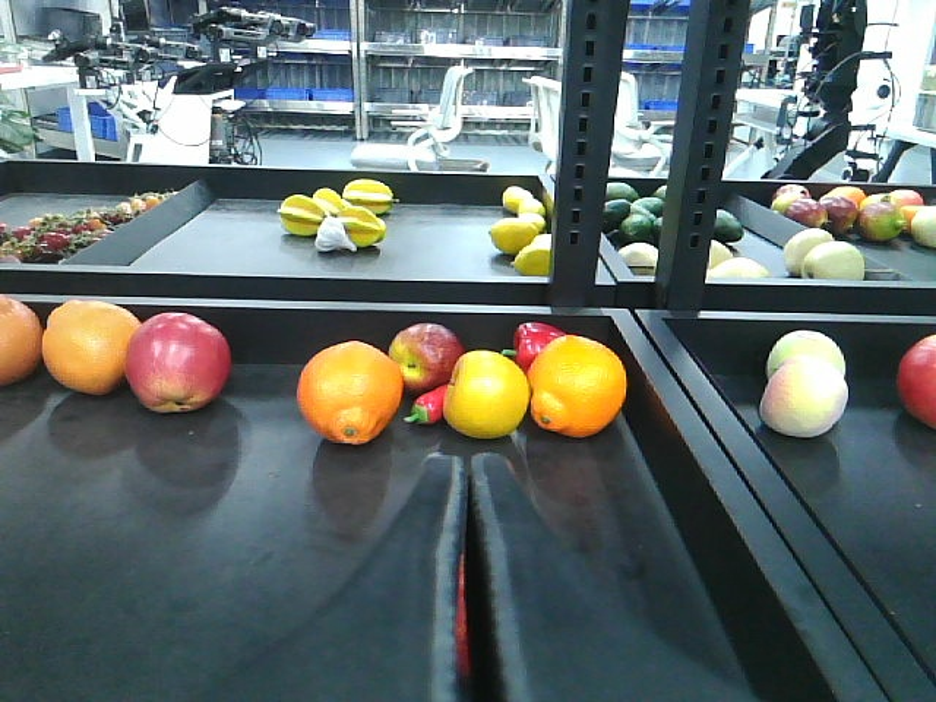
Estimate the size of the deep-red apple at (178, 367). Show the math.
Actual span ≈ 9.4 cm
Endpoints: (178, 313), (178, 411)
Span in the image = 411 - 313 = 98 px
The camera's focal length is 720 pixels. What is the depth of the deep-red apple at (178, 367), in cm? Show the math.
Depth = focal length * actual span / span in the image = 720 * 9.4 / 98 = 69.1 cm
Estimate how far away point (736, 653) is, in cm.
45.4
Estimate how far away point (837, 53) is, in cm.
226.0
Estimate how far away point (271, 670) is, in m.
0.062
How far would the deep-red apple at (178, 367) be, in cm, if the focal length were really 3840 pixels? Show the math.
Depth = focal length * actual span / span in the image = 3840 * 9.4 / 98 = 368.3 cm
